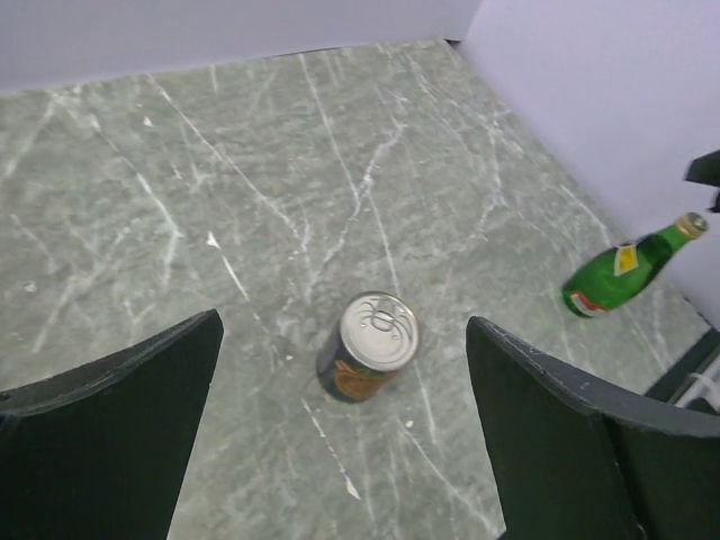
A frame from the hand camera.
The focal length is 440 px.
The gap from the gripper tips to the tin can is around 9.0 in.
